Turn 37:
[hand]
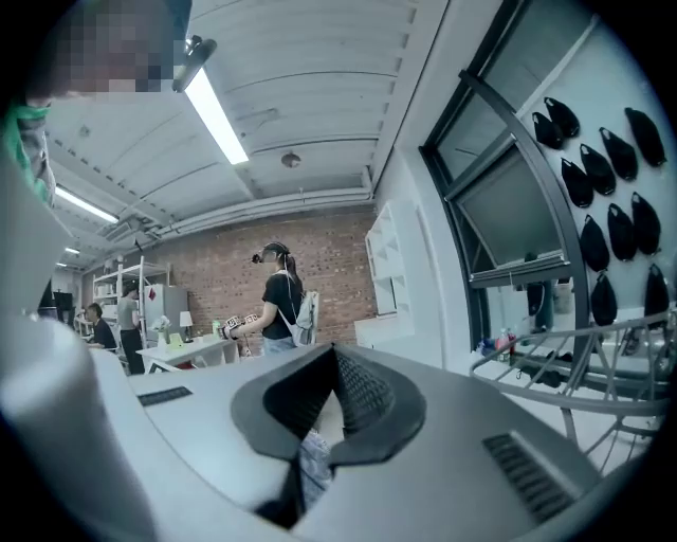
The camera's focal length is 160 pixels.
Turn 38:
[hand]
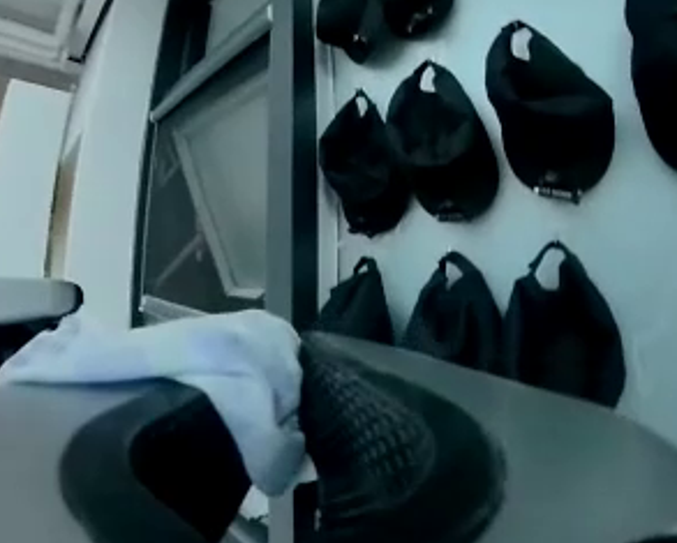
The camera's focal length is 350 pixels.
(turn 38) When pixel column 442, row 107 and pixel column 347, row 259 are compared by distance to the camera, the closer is pixel column 442, row 107.
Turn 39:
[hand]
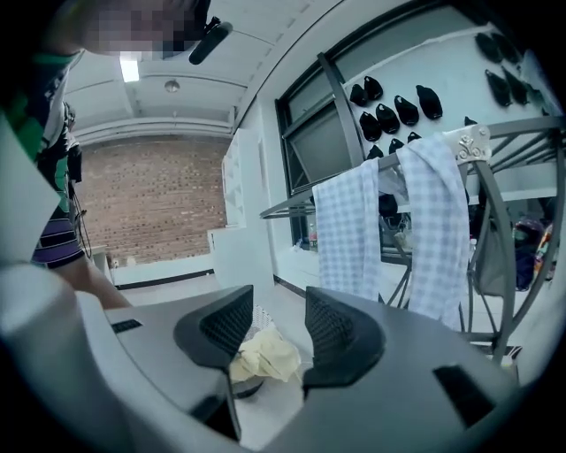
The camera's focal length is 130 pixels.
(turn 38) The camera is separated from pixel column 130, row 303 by one hundred twenty-eight centimetres.
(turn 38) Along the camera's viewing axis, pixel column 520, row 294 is forty-two centimetres out.
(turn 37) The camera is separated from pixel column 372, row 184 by two hundred thirty centimetres.
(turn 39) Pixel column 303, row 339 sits seventy-four centimetres from the camera.
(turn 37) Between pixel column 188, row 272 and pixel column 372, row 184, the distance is three hundred fifty-nine centimetres.
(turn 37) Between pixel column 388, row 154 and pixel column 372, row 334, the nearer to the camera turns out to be pixel column 372, row 334.
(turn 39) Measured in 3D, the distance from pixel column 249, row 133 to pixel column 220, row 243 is one hundred thirty-three centimetres.
